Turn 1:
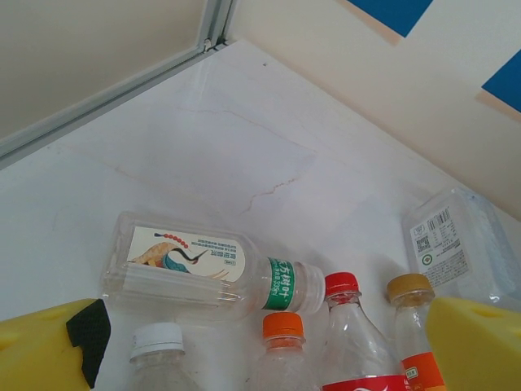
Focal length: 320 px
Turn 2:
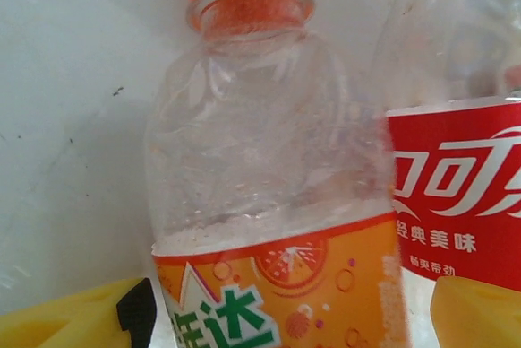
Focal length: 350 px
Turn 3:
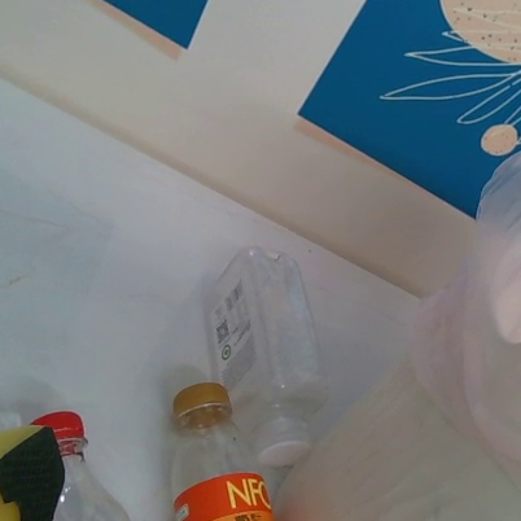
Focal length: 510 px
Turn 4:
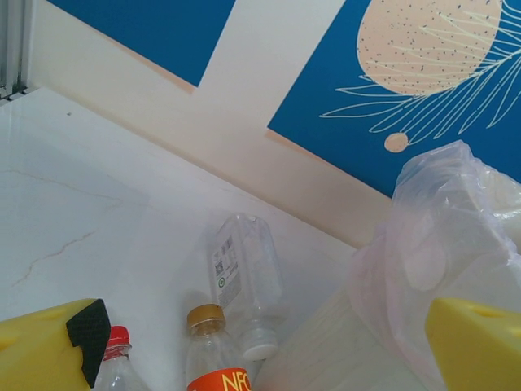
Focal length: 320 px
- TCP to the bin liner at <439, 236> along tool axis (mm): 82
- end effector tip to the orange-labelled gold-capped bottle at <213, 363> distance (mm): 241
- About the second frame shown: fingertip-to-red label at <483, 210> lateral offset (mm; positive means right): 45
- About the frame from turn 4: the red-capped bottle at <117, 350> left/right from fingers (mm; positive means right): -124
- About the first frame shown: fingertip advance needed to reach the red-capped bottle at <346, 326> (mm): 106
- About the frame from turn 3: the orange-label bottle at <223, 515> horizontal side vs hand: left
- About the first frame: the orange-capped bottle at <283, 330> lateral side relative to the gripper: right
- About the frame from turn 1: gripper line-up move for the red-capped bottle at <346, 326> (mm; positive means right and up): [63, -123]
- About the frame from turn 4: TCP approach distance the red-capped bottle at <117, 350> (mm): 114
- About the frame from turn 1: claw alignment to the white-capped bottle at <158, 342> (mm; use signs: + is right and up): [-62, -87]
